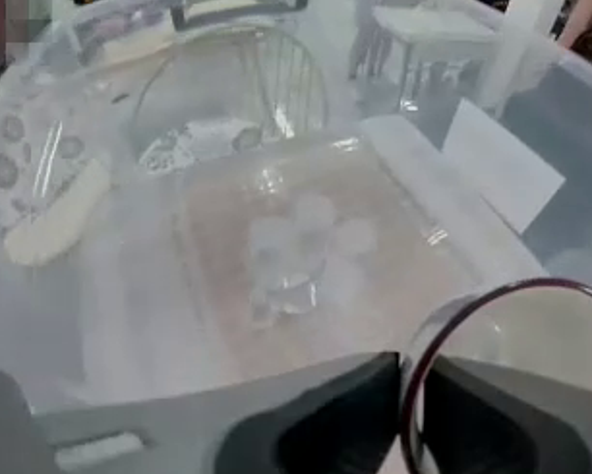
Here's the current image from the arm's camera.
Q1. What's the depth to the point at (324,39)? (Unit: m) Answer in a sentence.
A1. The estimated depth of the point at (324,39) from the camera is 0.375 meters.

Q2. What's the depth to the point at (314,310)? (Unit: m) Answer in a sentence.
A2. The estimated depth of the point at (314,310) from the camera is 0.367 meters.

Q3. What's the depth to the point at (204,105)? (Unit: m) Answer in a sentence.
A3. The estimated depth of the point at (204,105) from the camera is 0.441 meters.

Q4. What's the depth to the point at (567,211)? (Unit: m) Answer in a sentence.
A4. The estimated depth of the point at (567,211) from the camera is 0.194 meters.

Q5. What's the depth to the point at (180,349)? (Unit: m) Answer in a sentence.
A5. The estimated depth of the point at (180,349) from the camera is 0.365 meters.

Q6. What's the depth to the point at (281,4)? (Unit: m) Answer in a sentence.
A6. The estimated depth of the point at (281,4) from the camera is 0.324 meters.

